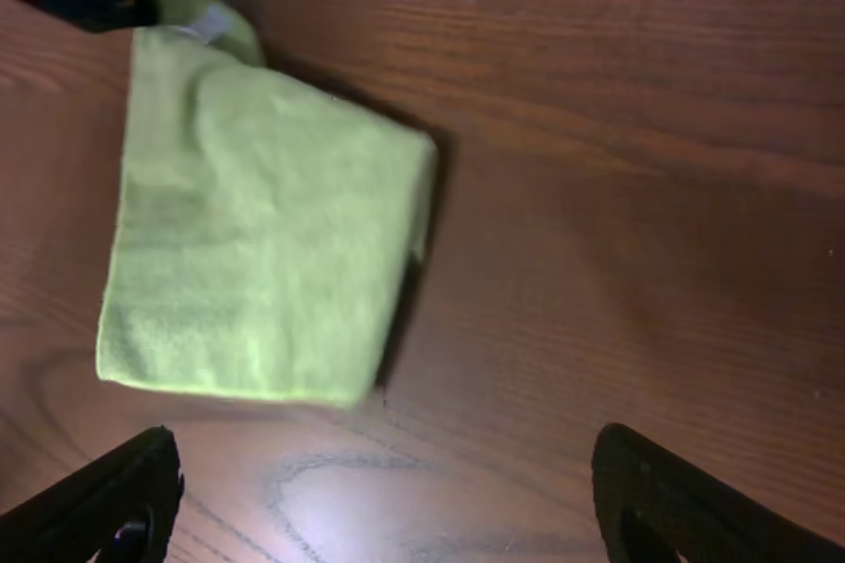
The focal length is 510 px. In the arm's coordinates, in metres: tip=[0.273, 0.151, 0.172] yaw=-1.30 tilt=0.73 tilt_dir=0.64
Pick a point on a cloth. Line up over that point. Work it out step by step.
Cloth: at (277, 180)
Where the gripper would land: (487, 427)
Offset right in the image ≈ -0.111 m
Offset up in the image ≈ 0.138 m
Image right, in the arm's axes = (cos(yaw), sin(yaw)) = (cos(-1.30), sin(-1.30)) = (0.267, -0.964)
Image up, in the arm's axes = (-sin(yaw), cos(yaw)) = (0.964, 0.267)
Move = offset right × image right + offset up × image up = -0.111 × (0.267, -0.964) + 0.138 × (0.964, 0.267) = (0.103, 0.144) m
Goal = tip + move = (0.273, 0.151) + (0.103, 0.144) = (0.376, 0.295) m
Length of the move = √(0.103² + 0.144²) = 0.177 m
Lined up before moving (within 0.02 m)? 0.177 ≥ 0.02, so no
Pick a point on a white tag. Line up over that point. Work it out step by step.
White tag: at (212, 25)
Where the gripper would land: (487, 427)
Offset right in the image ≈ -0.173 m
Offset up in the image ≈ 0.264 m
Image right, in the arm's axes = (cos(yaw), sin(yaw)) = (cos(-1.30), sin(-1.30)) = (0.267, -0.964)
Image up, in the arm's axes = (-sin(yaw), cos(yaw)) = (0.964, 0.267)
Move = offset right × image right + offset up × image up = -0.173 × (0.267, -0.964) + 0.264 × (0.964, 0.267) = (0.208, 0.237) m
Goal = tip + move = (0.273, 0.151) + (0.208, 0.237) = (0.481, 0.388) m
Length of the move = √(0.208² + 0.237²) = 0.315 m
Lined up before moving (within 0.02 m)? 0.315 ≥ 0.02, so no
